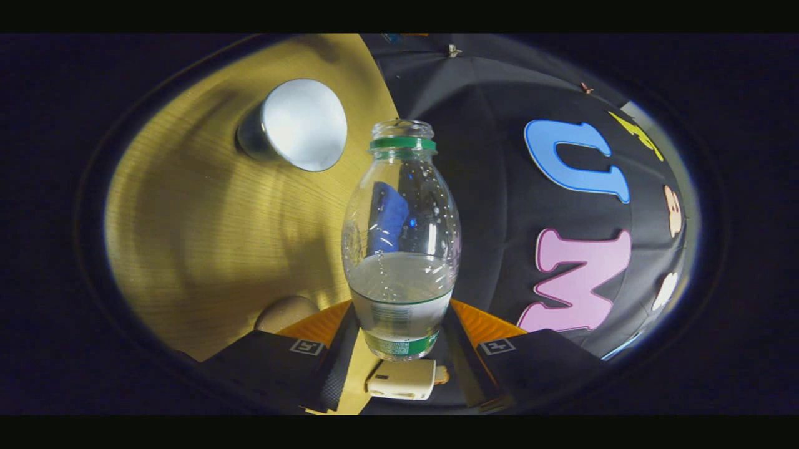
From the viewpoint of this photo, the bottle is 0.09 meters away.
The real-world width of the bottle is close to 0.06 meters.
